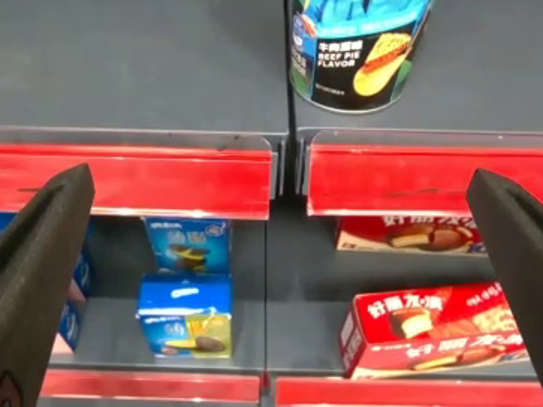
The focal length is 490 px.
depth of the surface at (442, 355) Answer: 52.5 cm
Which object lies further away from the lens, the green-patterned can at pixel (371, 11) or the surface at (69, 90)? Answer: the surface at (69, 90)
Ranking the surface at (401, 5) and the surface at (112, 238) by distance from the camera, which comes out farther? Answer: the surface at (112, 238)
Please tell me the depth of the surface at (406, 267) as seen from the camera. Answer: 64.4 cm
Quick sanity check: the surface at (26, 139) more than 10 cm out from the camera? (Y/N) Answer: Y
Under 16 cm from the camera, the surface at (63, 249)? (Y/N) Answer: Y
Measure the surface at (63, 249) to the green-patterned can at pixel (371, 11), straight line. Answer: 17.6 cm
Based on this photo, what's the distance between the surface at (26, 139) and the surface at (69, 90)? Answer: 4.4 cm
